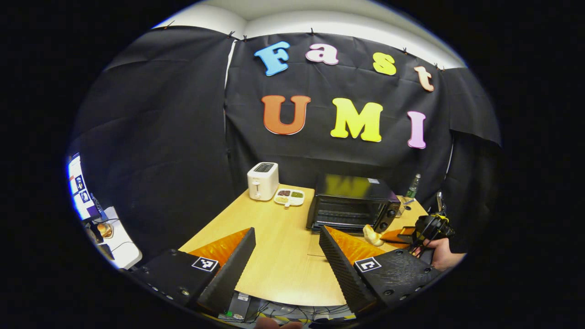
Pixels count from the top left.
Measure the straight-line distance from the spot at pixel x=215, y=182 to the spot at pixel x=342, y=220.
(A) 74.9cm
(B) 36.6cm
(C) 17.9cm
A

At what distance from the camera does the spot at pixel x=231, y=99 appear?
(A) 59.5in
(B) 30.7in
B

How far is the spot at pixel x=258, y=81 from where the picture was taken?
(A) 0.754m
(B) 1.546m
A

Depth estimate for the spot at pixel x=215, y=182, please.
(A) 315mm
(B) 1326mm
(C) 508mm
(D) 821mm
D

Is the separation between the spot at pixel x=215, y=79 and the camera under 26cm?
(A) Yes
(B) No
B

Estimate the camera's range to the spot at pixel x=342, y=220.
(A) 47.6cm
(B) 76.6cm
A

